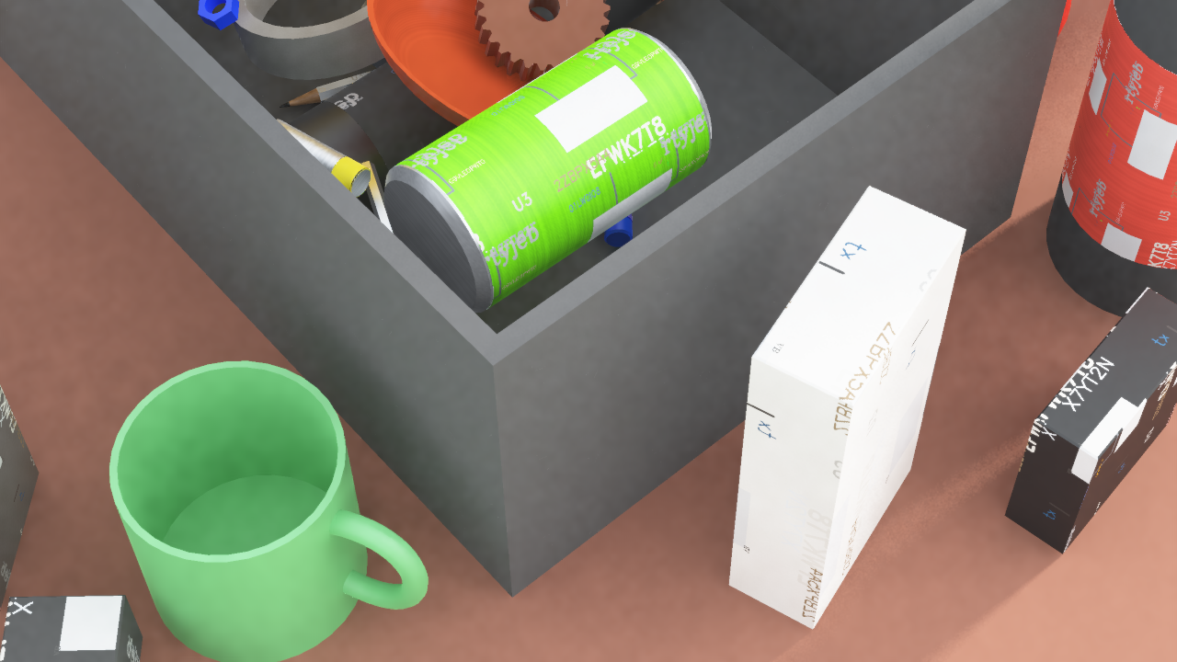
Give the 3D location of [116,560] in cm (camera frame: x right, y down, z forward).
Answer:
(-19.6, 9.5, 85.3)

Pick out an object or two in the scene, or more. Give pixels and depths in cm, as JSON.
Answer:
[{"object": "can", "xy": [550, 166], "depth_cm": 78.3}]

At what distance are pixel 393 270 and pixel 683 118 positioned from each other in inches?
5.84

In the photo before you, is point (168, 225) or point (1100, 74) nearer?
point (1100, 74)

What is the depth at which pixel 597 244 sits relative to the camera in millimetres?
942

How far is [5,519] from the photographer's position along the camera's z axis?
2.750 feet

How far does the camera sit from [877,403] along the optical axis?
73.4cm

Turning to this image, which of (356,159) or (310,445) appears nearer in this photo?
(310,445)

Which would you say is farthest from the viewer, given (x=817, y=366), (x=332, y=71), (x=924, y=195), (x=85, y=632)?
(x=332, y=71)

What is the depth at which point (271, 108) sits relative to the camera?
99.0 cm

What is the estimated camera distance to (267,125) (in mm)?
765

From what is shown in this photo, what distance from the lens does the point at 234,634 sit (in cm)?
80.3

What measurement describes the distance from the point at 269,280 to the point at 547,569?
16.7 centimetres

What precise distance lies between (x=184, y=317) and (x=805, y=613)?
31.0 centimetres

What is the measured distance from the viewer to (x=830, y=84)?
3.252 feet

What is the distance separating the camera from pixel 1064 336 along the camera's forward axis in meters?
0.913

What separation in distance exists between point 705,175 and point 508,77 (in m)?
0.109

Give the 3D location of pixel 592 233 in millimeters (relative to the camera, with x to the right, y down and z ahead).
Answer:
(2, -38, 809)
